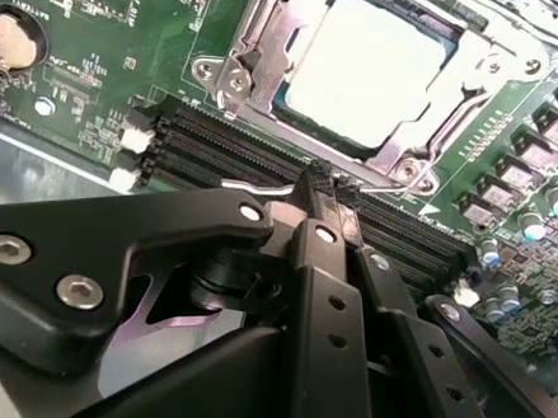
The camera sees point (x=3, y=300) at a depth of 6 cm.
Point (x=65, y=125) sits 21 cm from the camera.
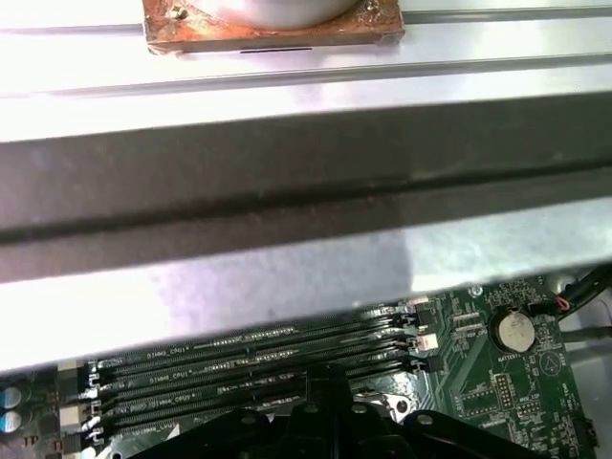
The camera sees point (x=106, y=185) at a depth of 3 cm.
Point (x=70, y=430) sits 14 cm from the camera.
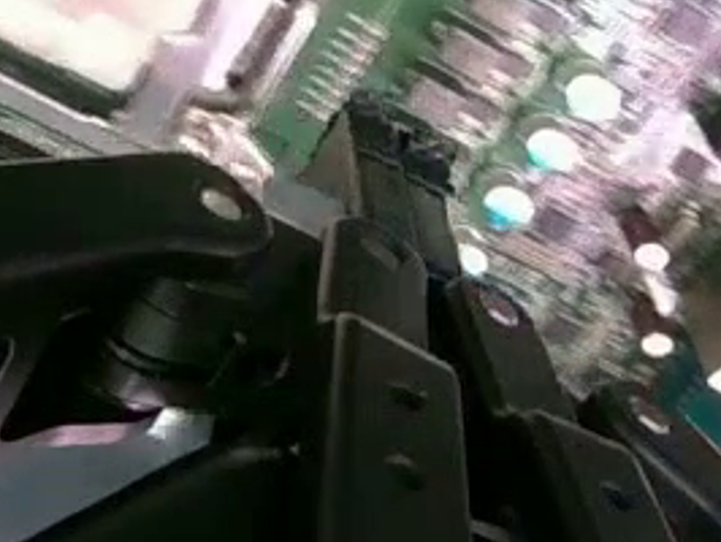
The camera sees point (x=624, y=508) at a depth of 9 cm.
Point (x=557, y=424) sits 10 cm from the camera.
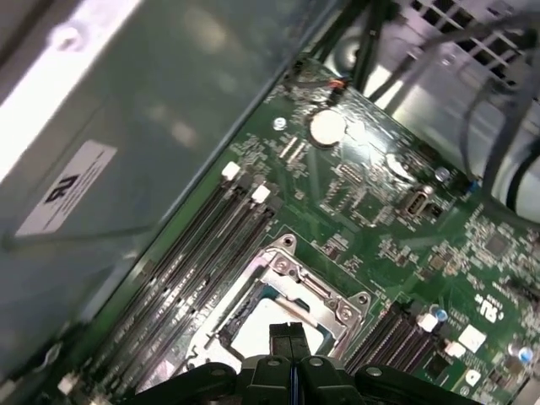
The camera sees point (x=161, y=293) at a depth of 20 cm.
Point (x=322, y=164) sits 20 cm from the camera.
